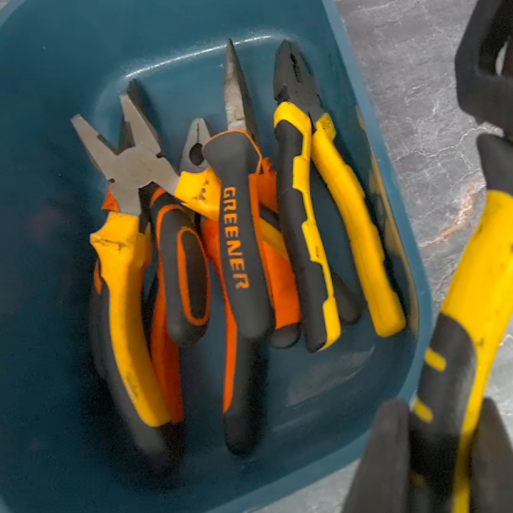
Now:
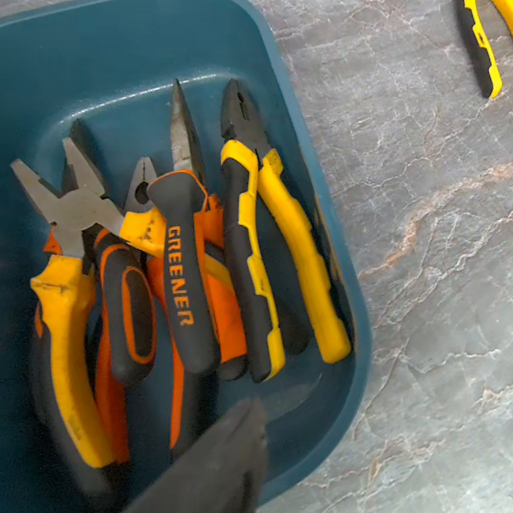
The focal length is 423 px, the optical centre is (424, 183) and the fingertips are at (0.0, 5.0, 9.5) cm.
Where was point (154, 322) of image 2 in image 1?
[208, 284]
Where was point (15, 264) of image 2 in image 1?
[75, 220]
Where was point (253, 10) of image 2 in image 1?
out of view
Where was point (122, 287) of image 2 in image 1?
[177, 247]
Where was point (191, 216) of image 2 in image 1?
[246, 178]
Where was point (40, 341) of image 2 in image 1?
[99, 297]
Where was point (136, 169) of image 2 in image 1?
[190, 130]
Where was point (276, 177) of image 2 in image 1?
[329, 142]
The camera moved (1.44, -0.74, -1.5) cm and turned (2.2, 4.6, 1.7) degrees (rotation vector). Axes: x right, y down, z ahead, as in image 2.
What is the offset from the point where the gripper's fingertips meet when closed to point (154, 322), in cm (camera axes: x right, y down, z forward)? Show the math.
In image 1: (208, 284)
Lens distortion: small, but non-square pixels can throw off triangulation
Estimated depth ≈ 20.2 cm
Right of the camera ≈ -12.9 cm
Down from the camera ≈ 6.2 cm
Offset = (right, down, depth) - fingertips = (-12.9, 6.2, 20.2) - (0.0, 5.0, 9.5) = (-12.9, 1.2, 10.7) cm
Between the fingers? no
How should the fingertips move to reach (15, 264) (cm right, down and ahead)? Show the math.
In image 1: (75, 220)
Lens distortion: small, but non-square pixels can throw off triangulation
Estimated depth ≈ 21.1 cm
Right of the camera ≈ -20.5 cm
Down from the camera ≈ 3.8 cm
Offset = (right, down, depth) - fingertips = (-20.5, 3.8, 21.1) - (0.0, 5.0, 9.5) = (-20.5, -1.2, 11.6) cm
Between the fingers? no
